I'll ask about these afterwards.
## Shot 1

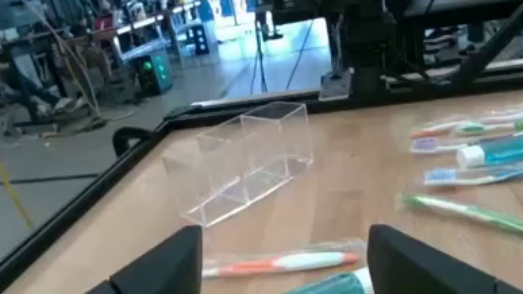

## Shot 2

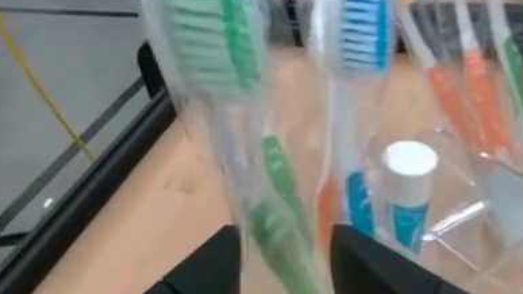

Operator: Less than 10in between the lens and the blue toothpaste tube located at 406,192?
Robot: yes
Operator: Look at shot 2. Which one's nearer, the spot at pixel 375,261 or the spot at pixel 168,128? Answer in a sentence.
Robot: It looks like the spot at pixel 375,261 is nearer.
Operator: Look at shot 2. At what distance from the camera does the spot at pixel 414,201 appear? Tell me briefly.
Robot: Estimated at 7.3in.
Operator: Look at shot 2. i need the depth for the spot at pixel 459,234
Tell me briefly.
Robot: Maybe 10.1in.
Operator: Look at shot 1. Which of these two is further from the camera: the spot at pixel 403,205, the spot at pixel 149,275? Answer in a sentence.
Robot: The spot at pixel 403,205 is farther.
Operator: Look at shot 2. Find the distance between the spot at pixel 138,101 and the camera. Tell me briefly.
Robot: 79.8in from the camera.
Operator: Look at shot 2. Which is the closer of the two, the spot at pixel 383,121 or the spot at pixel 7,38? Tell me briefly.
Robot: Going with the spot at pixel 383,121.
